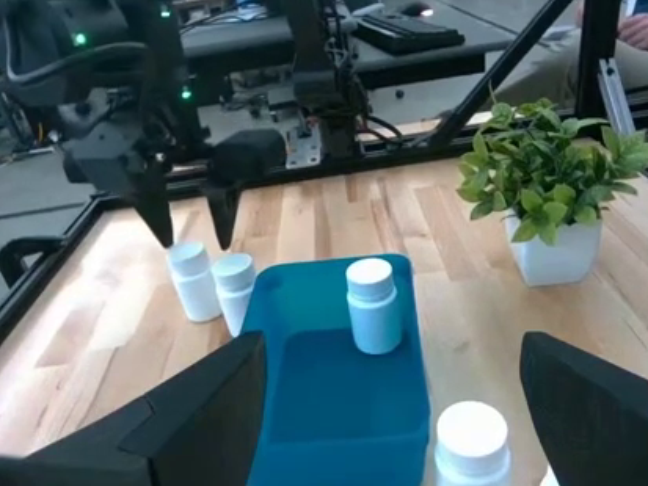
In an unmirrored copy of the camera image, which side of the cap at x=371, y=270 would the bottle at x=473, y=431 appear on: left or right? right
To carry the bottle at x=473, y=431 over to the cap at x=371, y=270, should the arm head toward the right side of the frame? no
